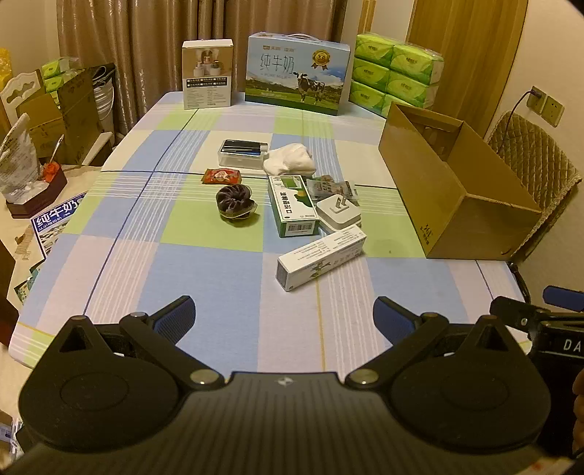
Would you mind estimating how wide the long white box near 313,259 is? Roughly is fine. 43 mm.
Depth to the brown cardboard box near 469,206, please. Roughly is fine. 305 mm.
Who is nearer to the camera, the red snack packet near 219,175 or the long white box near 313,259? The long white box.
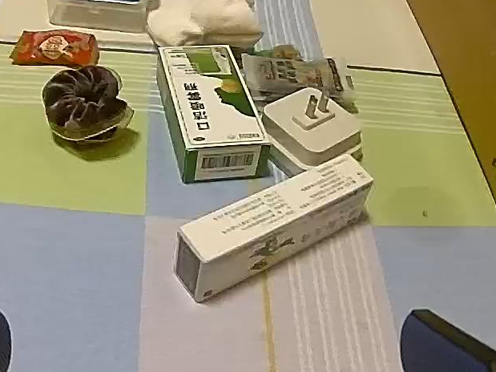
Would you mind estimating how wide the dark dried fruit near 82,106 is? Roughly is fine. 52 mm.
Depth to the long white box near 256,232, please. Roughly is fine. 314 mm.
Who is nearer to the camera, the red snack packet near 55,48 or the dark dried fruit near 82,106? The dark dried fruit.
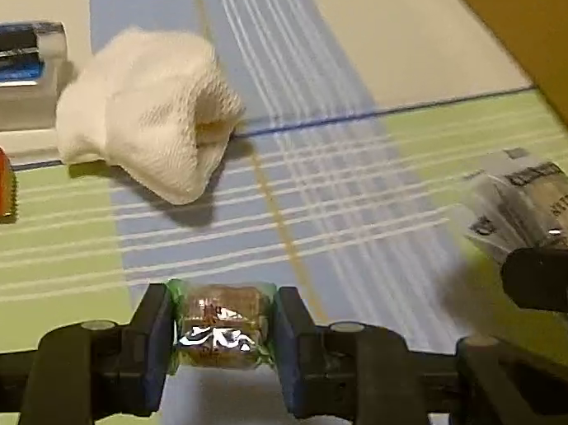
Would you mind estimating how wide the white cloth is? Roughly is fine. 80 mm.
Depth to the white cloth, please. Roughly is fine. 248 mm.
